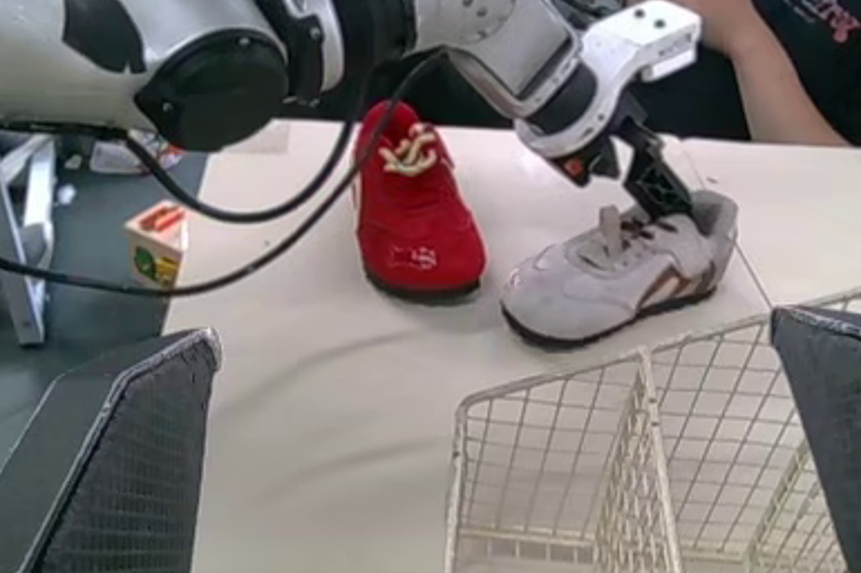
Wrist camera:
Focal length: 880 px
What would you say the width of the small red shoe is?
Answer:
About 6.6 cm
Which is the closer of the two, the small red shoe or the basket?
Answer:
The basket
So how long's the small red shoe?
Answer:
About 10.5 cm
